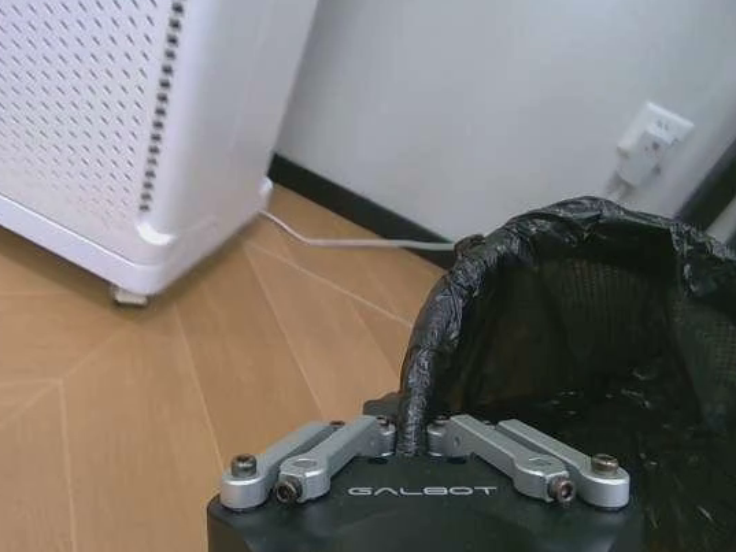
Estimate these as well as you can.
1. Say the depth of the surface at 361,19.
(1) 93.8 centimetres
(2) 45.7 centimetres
(1)
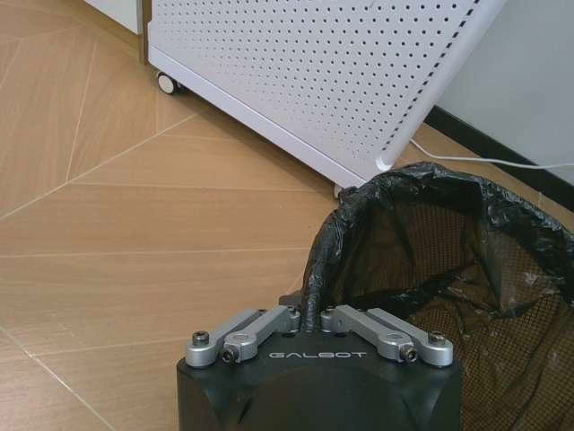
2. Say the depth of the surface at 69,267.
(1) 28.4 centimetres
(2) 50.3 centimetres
(2)
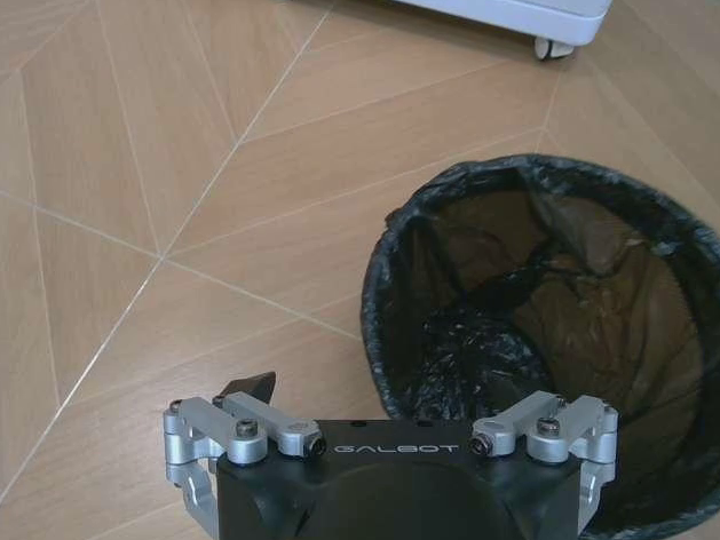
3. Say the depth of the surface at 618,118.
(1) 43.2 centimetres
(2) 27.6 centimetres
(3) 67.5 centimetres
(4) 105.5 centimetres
(3)
